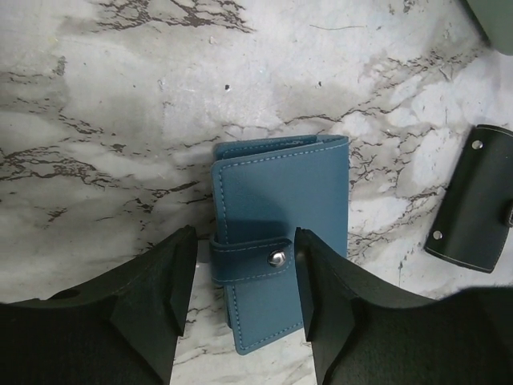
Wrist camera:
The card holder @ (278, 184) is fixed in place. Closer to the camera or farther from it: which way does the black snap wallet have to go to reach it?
Closer

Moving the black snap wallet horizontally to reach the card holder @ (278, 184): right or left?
Left

